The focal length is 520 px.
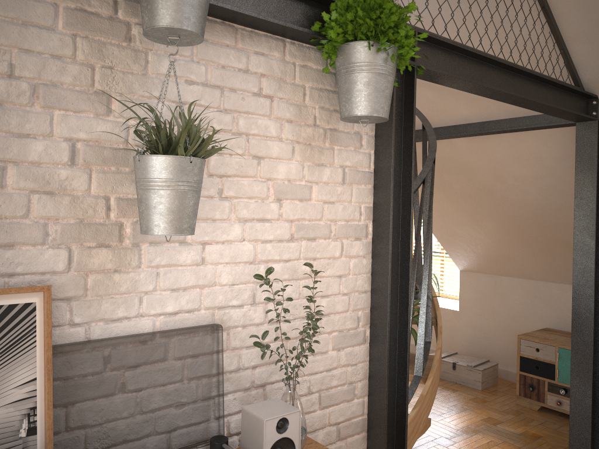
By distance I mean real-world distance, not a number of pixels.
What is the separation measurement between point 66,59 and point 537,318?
5135 millimetres

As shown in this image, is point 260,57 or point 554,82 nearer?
point 260,57

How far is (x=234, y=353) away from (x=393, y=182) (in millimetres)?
940

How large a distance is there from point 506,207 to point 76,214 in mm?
4013

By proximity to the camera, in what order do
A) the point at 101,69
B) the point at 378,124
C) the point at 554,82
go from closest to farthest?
the point at 101,69 → the point at 378,124 → the point at 554,82

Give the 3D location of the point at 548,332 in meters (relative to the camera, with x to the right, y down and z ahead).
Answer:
(2.35, 1.23, 4.89)

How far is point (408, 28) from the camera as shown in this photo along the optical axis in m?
1.74

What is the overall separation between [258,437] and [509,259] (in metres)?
4.36

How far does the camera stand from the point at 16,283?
1.31 m

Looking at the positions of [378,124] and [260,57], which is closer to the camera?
[260,57]

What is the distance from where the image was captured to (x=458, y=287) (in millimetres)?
6590

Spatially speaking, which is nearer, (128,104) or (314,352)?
(128,104)

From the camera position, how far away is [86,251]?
1414 millimetres

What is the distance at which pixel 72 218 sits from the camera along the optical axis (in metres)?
1.39

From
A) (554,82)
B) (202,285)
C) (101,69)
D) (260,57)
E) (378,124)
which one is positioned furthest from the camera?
(554,82)

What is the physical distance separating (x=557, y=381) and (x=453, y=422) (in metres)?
1.00

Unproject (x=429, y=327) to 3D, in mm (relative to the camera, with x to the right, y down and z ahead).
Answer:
(730, 703, 2907)

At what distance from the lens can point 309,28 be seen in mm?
1823

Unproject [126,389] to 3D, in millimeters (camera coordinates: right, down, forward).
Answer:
(-490, 528, 1465)

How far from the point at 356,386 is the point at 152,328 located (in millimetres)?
928

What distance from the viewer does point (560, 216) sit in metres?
4.30

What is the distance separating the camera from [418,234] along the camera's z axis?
2645mm

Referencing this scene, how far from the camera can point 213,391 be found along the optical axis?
1636 millimetres
